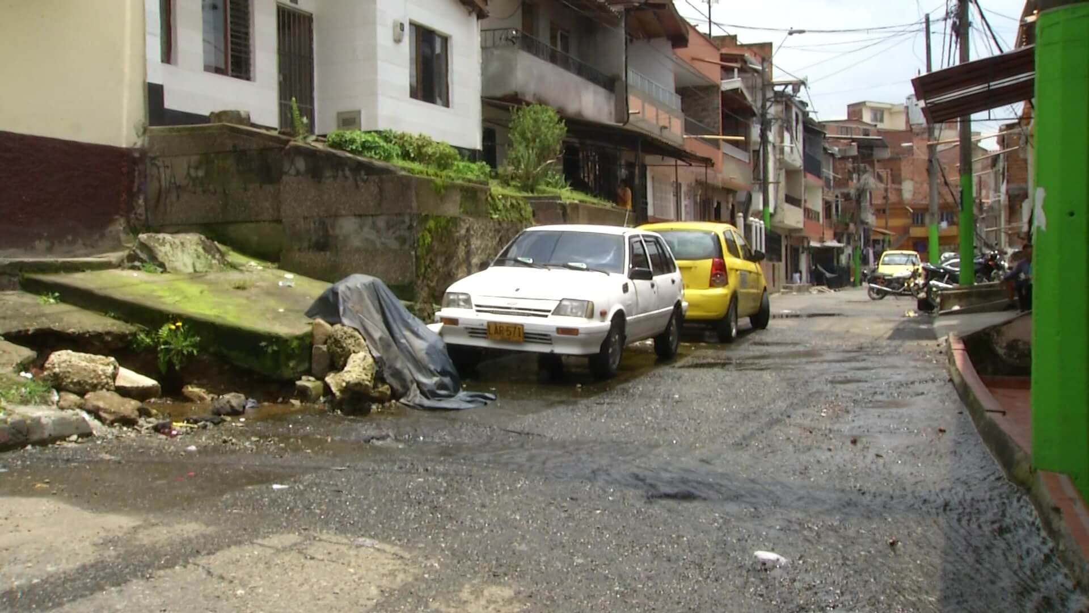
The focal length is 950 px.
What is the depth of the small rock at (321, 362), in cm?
843.8
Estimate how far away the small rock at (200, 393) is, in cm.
800.0
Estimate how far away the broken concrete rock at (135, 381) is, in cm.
760.2
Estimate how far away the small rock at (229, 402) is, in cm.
761.3
